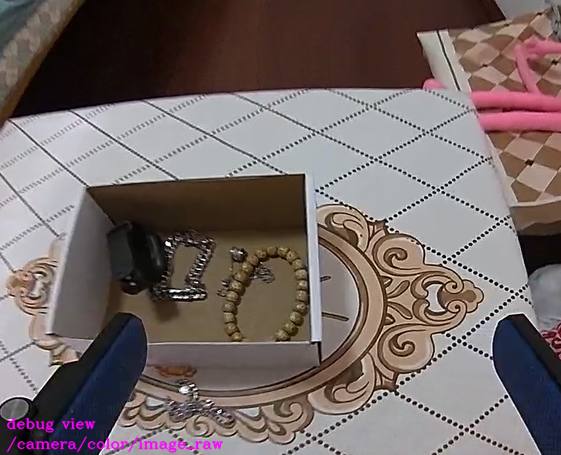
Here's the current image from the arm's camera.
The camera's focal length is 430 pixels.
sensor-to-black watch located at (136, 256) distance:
30.3 centimeters.
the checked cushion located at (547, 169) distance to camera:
62.1 centimeters.
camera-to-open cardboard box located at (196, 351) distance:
25.9 centimeters.
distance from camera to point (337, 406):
28.4 centimeters.
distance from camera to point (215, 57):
118.9 centimeters.
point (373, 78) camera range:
108.6 centimeters.
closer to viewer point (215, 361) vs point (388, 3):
Point (215, 361).
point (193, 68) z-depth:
117.3 centimeters.
